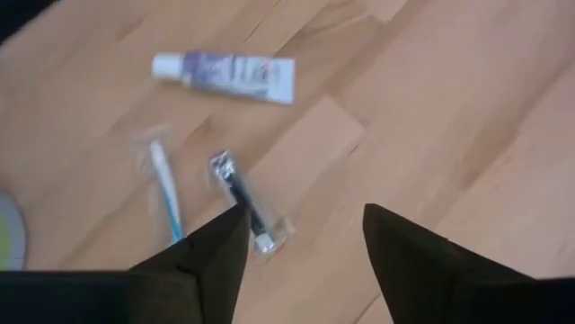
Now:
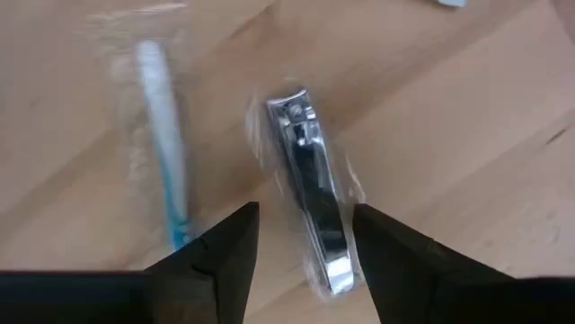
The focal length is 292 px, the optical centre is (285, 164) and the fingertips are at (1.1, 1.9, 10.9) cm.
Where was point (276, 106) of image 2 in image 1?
[215, 161]
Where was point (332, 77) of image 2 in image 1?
[240, 145]
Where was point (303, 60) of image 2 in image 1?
[225, 139]
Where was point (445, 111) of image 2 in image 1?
[296, 151]
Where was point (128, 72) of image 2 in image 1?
[145, 157]
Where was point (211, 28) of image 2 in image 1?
[182, 131]
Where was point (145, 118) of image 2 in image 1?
[155, 177]
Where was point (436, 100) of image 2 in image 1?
[290, 147]
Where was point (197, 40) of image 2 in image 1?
[176, 137]
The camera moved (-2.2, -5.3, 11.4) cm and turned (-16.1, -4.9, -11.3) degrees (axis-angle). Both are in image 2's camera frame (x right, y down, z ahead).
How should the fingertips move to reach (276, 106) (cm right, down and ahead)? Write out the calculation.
In image 1: (215, 161)
Lens distortion: small
Without the rotation = (215, 161) rotated by (16.1, 4.9, 11.3) degrees = (248, 66)
Shift in y = 66 - 106 = -40 px
Pixels from centre = 66 - 164 = -98 px
Depth = (focal length * move down - pixels from centre * move ahead) / shift = (292 * (-5.3) - (-98) * 11.4) / (-40) = (-1547.6 - (-1117.2)) / (-40) = -430.4 / (-40) = 10.8 cm
Right of the camera = (x - centre x) * depth / focal length = (276 - 285) * 10.8 / 292 = -0.3 cm
Down from the camera = (y - centre y) * depth / focal length = (106 - 164) * 10.8 / 292 = -2.1 cm
Offset = (right, down, depth) - fingertips = (-0.3, -2.1, 10.8) - (1.1, 1.9, 10.9) = (-1.4, -4.0, -0.1) cm
Would the fingertips close on that exact spot? no
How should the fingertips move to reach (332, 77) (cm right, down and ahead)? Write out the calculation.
In image 1: (240, 145)
Lens distortion: small
Without the rotation = (240, 145) rotated by (16.1, 4.9, 11.3) degrees = (276, 53)
Shift in x = 276 - 332 = -56 px
Pixels from centre = 276 - 285 = -9 px
Depth = (focal length * move right - pixels from centre * move ahead) / shift = (292 * (-2.2) - (-9) * 11.4) / (-56) = (-642.4 - (-102.6)) / (-56) = -539.8 / (-56) = 9.6 cm
Right of the camera = (x - centre x) * depth / focal length = (332 - 285) * 9.6 / 292 = 1.5 cm
Down from the camera = (y - centre y) * depth / focal length = (77 - 164) * 9.6 / 292 = -2.9 cm
Offset = (right, down, depth) - fingertips = (1.5, -2.9, 9.6) - (1.1, 1.9, 10.9) = (0.4, -4.8, -1.3) cm
Would the fingertips close on that exact spot? no
